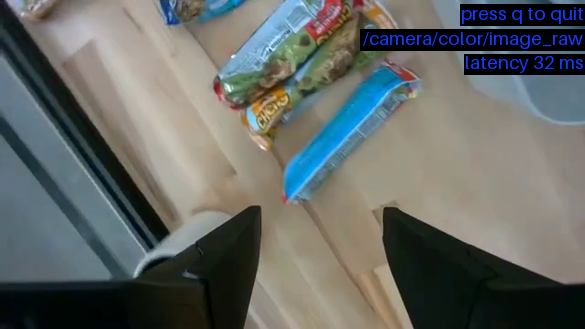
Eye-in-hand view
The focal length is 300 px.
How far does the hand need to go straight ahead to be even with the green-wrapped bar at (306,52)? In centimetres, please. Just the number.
12.5
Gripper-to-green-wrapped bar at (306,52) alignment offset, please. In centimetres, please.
0.2 left; 6.0 up
